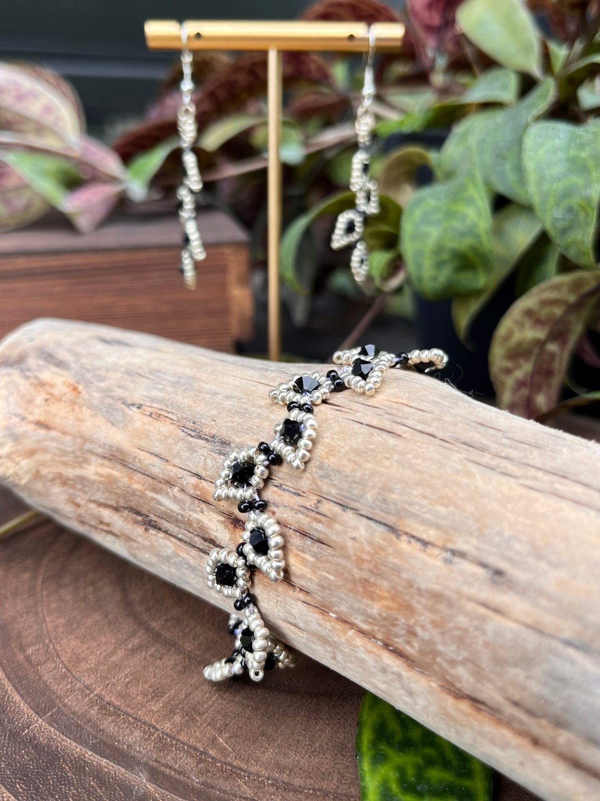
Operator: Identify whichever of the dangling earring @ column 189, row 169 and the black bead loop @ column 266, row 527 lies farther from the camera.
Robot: The dangling earring.
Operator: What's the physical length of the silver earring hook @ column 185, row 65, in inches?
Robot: ~0.9 inches.
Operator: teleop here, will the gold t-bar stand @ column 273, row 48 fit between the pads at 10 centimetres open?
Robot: Yes.
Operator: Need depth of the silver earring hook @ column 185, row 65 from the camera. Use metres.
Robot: ~0.222 metres.
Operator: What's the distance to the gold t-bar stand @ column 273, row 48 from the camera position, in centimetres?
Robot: ~22.3 centimetres.
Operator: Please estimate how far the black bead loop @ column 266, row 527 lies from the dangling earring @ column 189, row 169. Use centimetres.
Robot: ~11.8 centimetres.
